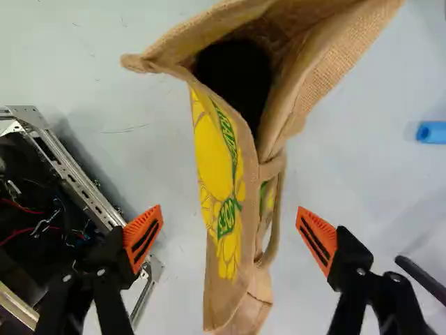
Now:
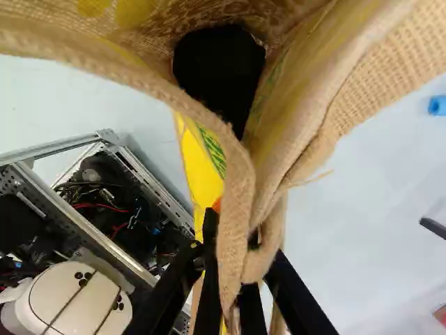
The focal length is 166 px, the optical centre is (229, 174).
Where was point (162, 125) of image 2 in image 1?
[105, 111]
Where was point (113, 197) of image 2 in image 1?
[19, 193]
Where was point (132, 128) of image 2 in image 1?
[68, 110]
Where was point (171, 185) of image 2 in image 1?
[113, 186]
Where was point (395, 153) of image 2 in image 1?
[375, 180]
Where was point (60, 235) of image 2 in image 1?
out of view
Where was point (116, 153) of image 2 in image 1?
[35, 137]
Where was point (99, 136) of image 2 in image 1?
[10, 112]
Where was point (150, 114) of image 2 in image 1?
[92, 96]
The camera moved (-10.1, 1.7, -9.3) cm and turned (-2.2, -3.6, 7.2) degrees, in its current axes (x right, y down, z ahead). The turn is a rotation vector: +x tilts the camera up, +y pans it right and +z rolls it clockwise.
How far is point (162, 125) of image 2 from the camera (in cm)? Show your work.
In image 1: (105, 111)
Lens distortion: small
Without the rotation = (105, 111) rotated by (2.2, 3.6, -7.2) degrees = (112, 122)
Shift in x = 112 - 162 = -50 px
Pixels from centre = 112 - 229 = -117 px
Depth = (focal length * move right - pixels from centre * move ahead) / shift = (166 * (-10.1) - (-117) * (-9.3)) / (-50) = (-1676.6 - 1088.1) / (-50) = -2764.7 / (-50) = 55.3 cm
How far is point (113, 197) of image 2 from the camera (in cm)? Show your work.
In image 1: (19, 193)
Lens distortion: too large to triangulate
Depth by eye ≈ 47.2 cm
